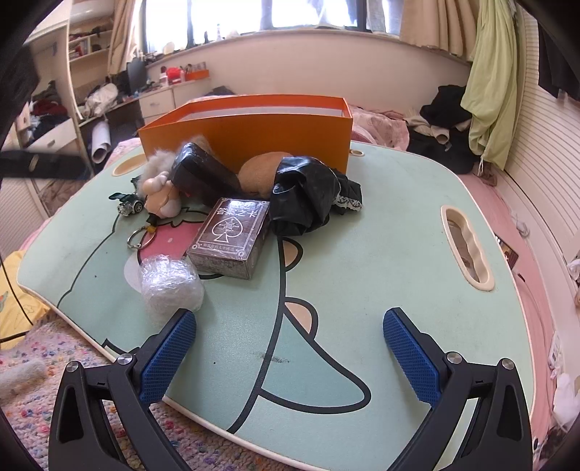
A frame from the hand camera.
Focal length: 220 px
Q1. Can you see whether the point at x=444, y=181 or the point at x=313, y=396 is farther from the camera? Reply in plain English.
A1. It's the point at x=444, y=181.

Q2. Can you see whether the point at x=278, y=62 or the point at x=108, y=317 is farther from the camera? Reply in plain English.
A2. It's the point at x=278, y=62.

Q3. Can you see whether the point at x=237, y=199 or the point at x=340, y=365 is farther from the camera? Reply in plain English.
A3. It's the point at x=237, y=199.

